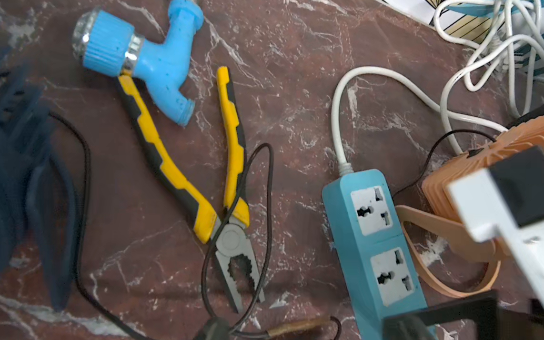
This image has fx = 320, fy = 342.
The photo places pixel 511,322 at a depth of 6.1 inches.
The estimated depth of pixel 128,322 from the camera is 8.2 inches.
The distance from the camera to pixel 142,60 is 9.1 inches.
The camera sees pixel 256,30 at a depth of 12.2 inches.
